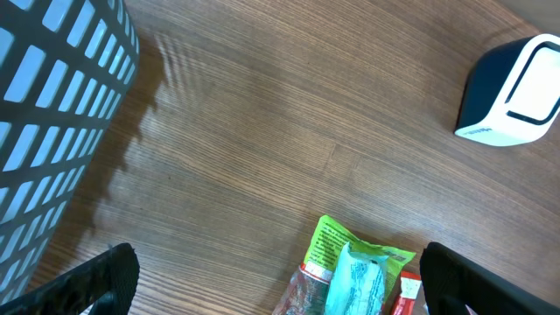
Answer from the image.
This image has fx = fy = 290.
Does the green packet fall outside a 13 centimetres radius around the gripper's fingertips? yes
Can you say whether moving the gripper left would take it away from the white barcode scanner? yes
Is it true that advancing the gripper 36 centimetres would make its fingertips overshoot the white barcode scanner? yes
The white barcode scanner won't move. To reach it, does the green packet go up or down in the image? up
